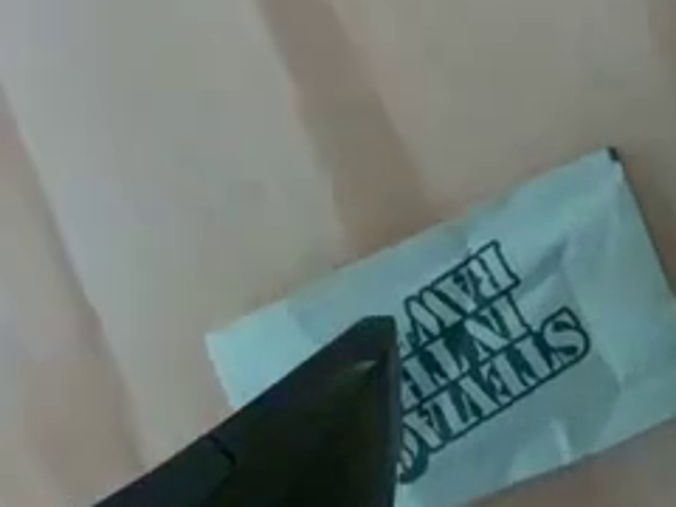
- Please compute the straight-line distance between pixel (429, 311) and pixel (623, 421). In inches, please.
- My estimate is 1.1 in.
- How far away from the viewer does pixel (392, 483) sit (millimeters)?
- 100 mm or so.
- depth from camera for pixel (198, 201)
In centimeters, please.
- Its depth is about 12.8 cm.
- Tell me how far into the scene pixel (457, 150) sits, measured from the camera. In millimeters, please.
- I'd estimate 110 mm.
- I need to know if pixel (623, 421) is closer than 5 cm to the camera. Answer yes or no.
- No.
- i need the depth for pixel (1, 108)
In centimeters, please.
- The depth is 13.9 cm.
